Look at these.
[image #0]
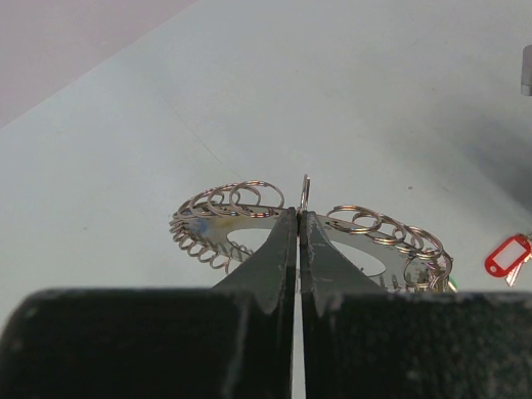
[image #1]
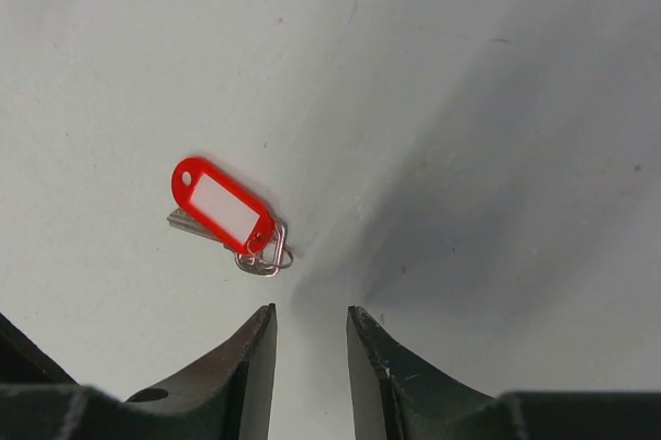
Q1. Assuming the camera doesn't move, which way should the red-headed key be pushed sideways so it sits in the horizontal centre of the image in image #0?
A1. Left

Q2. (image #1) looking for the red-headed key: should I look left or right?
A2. Left

